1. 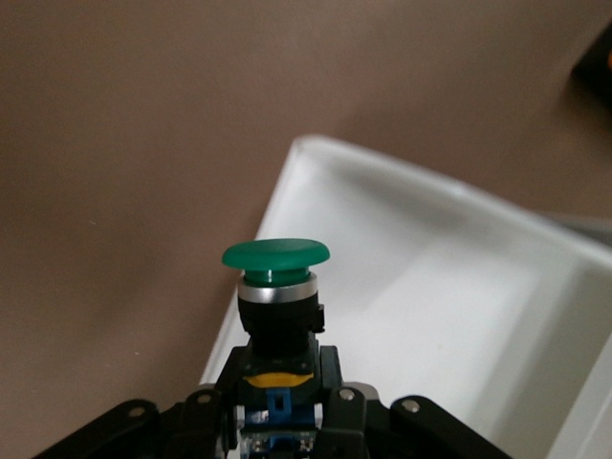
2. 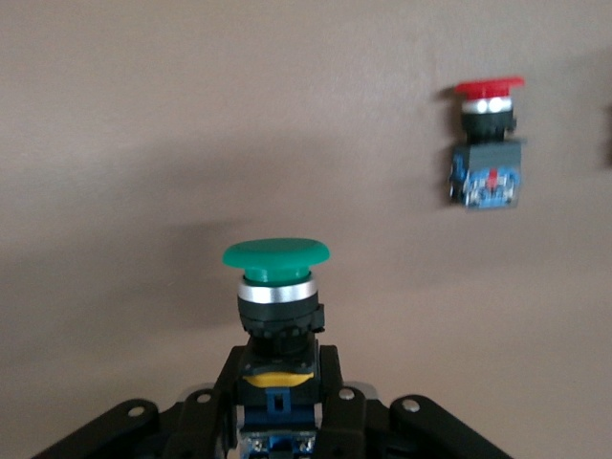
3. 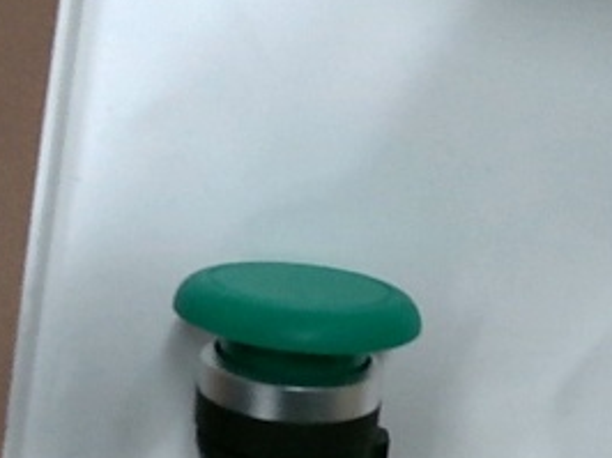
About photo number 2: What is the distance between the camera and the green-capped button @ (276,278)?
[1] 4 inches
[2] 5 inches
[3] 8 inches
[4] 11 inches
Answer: 2
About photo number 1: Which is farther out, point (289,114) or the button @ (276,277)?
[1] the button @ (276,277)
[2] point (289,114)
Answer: 2
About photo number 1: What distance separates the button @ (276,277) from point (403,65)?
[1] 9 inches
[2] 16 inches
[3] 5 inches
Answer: 1
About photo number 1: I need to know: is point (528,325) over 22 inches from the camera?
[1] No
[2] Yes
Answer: 1
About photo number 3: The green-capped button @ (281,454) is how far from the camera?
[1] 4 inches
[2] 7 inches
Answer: 2
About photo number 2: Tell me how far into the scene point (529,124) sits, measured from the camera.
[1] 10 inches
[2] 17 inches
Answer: 1
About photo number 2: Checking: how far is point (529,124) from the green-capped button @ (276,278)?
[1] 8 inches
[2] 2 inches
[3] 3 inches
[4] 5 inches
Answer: 1
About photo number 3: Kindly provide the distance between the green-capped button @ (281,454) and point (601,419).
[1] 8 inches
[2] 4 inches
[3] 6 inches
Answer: 2
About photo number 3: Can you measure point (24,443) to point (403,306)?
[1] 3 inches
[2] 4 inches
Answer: 2
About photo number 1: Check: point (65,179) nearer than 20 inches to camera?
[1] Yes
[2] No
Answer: 1
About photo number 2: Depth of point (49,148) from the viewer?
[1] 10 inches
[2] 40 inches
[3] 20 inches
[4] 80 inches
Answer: 1
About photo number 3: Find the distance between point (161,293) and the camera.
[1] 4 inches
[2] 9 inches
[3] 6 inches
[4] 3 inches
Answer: 2
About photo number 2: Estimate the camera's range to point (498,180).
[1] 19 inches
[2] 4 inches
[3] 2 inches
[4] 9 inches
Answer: 4
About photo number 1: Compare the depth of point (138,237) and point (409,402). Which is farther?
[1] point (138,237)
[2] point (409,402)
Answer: 1
